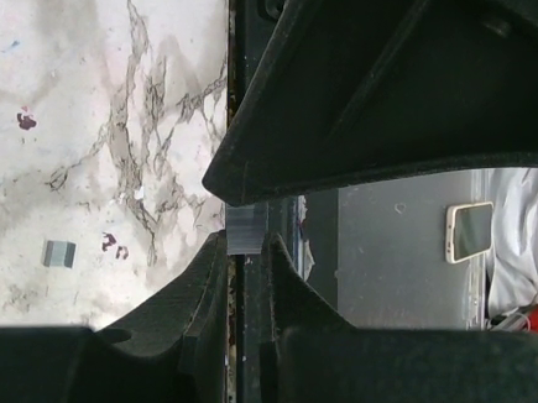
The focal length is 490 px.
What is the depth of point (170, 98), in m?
0.307
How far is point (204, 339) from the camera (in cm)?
7.3
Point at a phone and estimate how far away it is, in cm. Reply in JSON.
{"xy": [470, 230], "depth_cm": 71.2}
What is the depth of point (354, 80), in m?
0.112
